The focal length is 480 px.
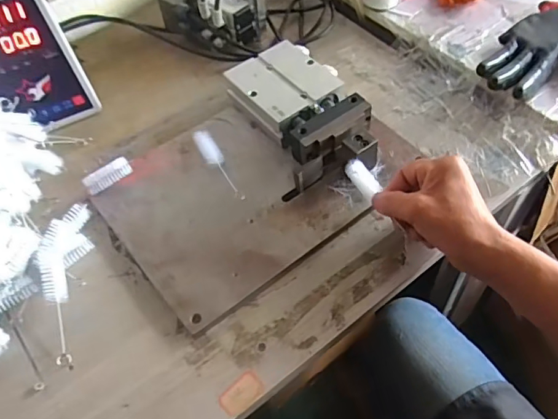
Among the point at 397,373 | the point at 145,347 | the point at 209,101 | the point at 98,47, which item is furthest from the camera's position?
the point at 98,47

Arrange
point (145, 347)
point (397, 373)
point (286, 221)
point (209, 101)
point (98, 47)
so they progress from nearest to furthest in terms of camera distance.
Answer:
point (145, 347), point (286, 221), point (397, 373), point (209, 101), point (98, 47)

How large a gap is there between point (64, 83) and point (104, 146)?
0.081 metres

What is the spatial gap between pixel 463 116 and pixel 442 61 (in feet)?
0.303

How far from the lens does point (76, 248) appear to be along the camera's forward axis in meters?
0.489

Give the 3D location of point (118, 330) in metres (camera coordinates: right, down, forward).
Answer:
(-0.149, 0.115, 0.455)

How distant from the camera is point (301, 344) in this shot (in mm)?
424

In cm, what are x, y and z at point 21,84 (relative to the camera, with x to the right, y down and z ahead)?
(-28.6, -13.8, 58.4)

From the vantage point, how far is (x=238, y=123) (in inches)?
23.31

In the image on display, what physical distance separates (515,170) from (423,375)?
0.255 m

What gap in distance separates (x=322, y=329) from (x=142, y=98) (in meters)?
0.405

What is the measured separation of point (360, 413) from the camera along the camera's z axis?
0.972 meters

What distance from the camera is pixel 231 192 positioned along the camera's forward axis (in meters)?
0.521

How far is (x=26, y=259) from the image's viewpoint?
488mm

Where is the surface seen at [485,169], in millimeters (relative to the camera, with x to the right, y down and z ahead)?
(234, -45, 525)

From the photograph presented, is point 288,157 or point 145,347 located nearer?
point 145,347

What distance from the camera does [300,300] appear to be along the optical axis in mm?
452

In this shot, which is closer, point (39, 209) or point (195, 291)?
point (195, 291)

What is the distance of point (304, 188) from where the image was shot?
517 millimetres

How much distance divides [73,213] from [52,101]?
163mm

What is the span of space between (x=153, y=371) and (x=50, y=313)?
116mm

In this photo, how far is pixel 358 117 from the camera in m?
0.524
